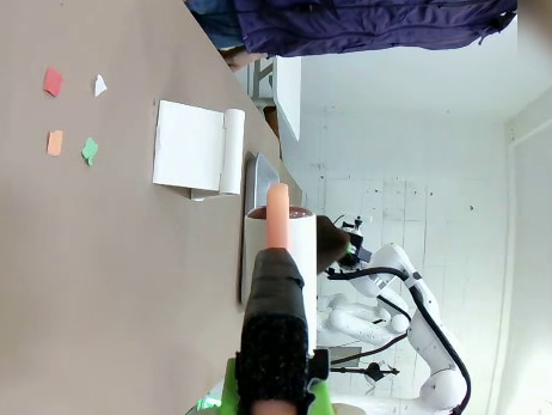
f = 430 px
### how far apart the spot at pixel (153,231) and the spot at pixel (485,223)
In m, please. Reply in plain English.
Best guess: 3.90 m.

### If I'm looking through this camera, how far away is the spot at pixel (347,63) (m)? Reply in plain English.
That's 3.43 m.

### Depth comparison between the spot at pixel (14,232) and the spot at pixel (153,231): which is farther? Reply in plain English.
I think the spot at pixel (153,231).

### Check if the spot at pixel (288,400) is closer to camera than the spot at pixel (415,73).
yes

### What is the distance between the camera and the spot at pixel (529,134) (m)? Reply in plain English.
Depth: 3.31 m.

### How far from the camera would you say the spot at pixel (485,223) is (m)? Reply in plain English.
Maybe 3.77 m.

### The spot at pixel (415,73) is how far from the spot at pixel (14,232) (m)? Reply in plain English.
My estimate is 3.52 m.

